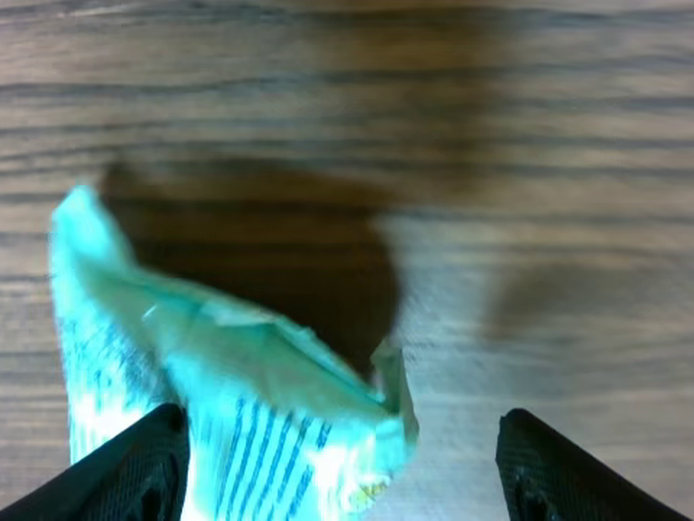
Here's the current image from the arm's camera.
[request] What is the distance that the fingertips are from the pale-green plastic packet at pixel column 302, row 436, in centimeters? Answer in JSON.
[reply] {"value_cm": 1.0}
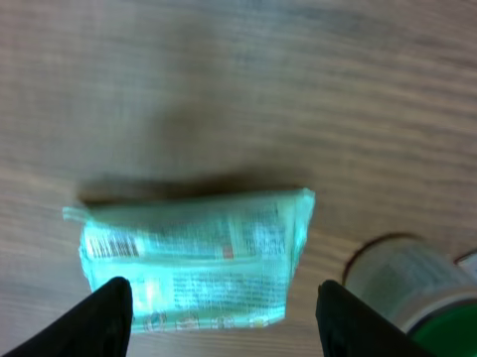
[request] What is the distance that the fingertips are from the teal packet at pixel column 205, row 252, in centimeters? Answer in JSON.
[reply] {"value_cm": 6.2}
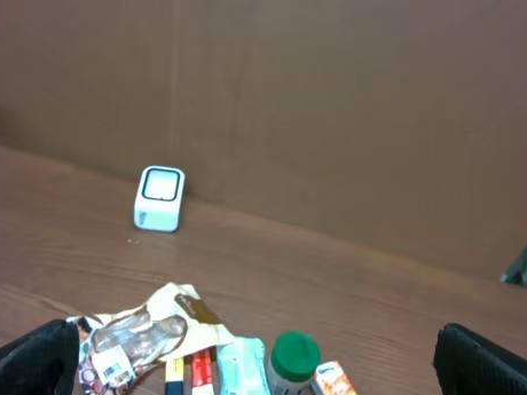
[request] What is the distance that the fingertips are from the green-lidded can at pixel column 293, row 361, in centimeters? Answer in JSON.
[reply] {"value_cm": 44.0}
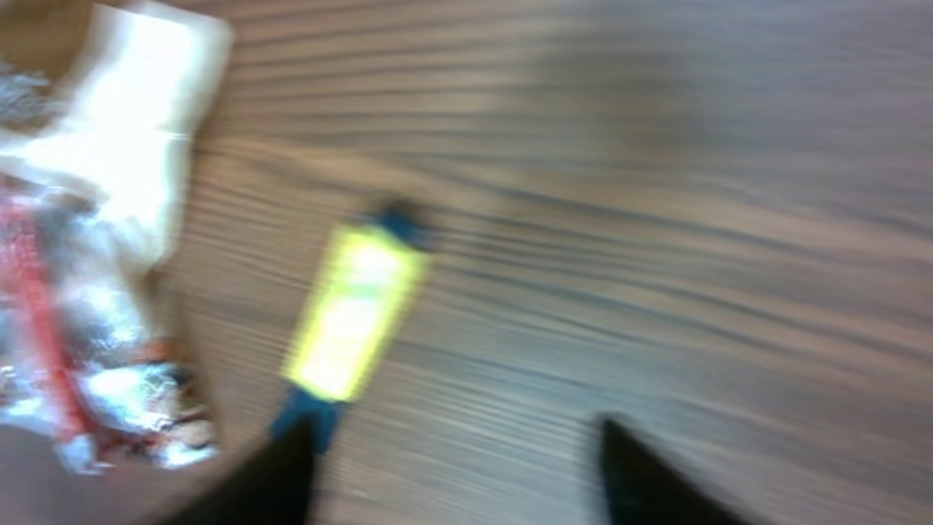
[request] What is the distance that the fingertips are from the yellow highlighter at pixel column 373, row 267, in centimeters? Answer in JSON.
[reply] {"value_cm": 8.8}
